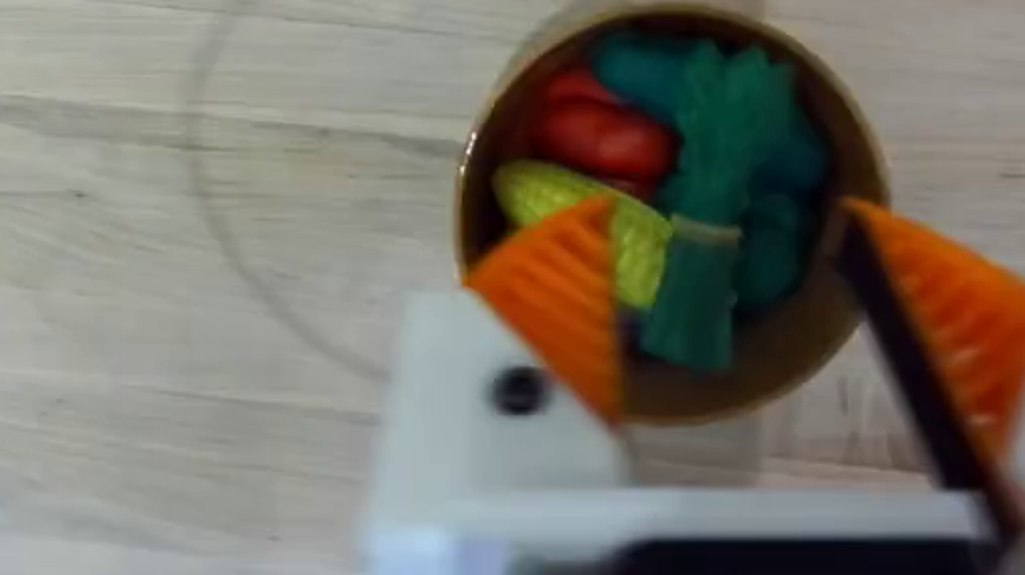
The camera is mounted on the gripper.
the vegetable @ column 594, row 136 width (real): 1.0 inches
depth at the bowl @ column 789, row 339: 10.6 inches
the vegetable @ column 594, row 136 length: 2.1 inches
